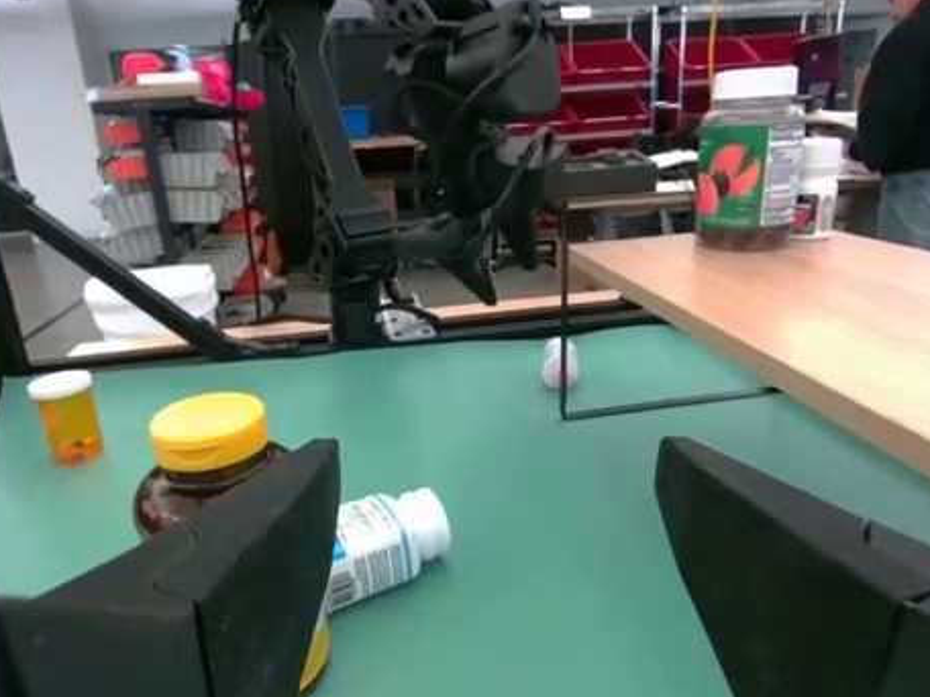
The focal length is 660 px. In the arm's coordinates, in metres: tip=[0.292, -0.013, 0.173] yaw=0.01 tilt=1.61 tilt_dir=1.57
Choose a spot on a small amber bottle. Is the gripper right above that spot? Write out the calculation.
Small amber bottle: pixel (215, 449)
Going straight down, the gripper lands: below the image
Offset right in the image ≈ -0.100 m
Offset up in the image ≈ 0.132 m
Image right, in the arm's axes = (cos(yaw), sin(yaw)) = (cos(0.01), sin(0.01)) = (1.000, 0.010)
Image up, in the arm's axes = (-sin(yaw), cos(yaw)) = (-0.010, 1.000)
Move = offset right × image right + offset up × image up = -0.100 × (1.000, 0.010) + 0.132 × (-0.010, 1.000) = (-0.101, 0.131) m
Goal = tip + move = (0.292, -0.013) + (-0.101, 0.131) = (0.191, 0.118) m
Distance to move = √((-0.101)² + 0.131²) = 0.165 m
Lined up (within 0.02 m)? 0.165 ≥ 0.02, so no
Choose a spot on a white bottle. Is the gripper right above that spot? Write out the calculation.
White bottle: pixel (392, 530)
Going straight down, the gripper lands: below the image
Offset right in the image ≈ -0.044 m
Offset up in the image ≈ 0.208 m
Image right, in the arm's axes = (cos(yaw), sin(yaw)) = (cos(0.01), sin(0.01)) = (1.000, 0.010)
Image up, in the arm's axes = (-sin(yaw), cos(yaw)) = (-0.010, 1.000)
Move = offset right × image right + offset up × image up = -0.044 × (1.000, 0.010) + 0.208 × (-0.010, 1.000) = (-0.046, 0.208) m
Goal = tip + move = (0.292, -0.013) + (-0.046, 0.208) = (0.246, 0.195) m
Distance to move = √((-0.046)² + 0.208²) = 0.213 m
Lined up (within 0.02 m)? 0.213 ≥ 0.02, so no
